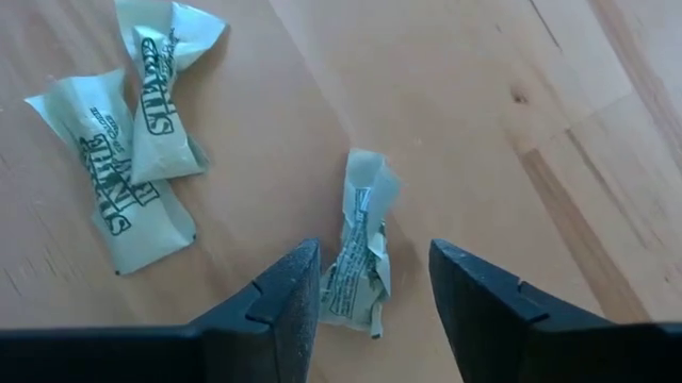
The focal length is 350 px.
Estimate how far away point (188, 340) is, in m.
0.04
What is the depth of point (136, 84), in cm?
11.1
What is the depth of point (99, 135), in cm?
10.4
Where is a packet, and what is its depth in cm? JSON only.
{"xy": [143, 221], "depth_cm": 10.8}
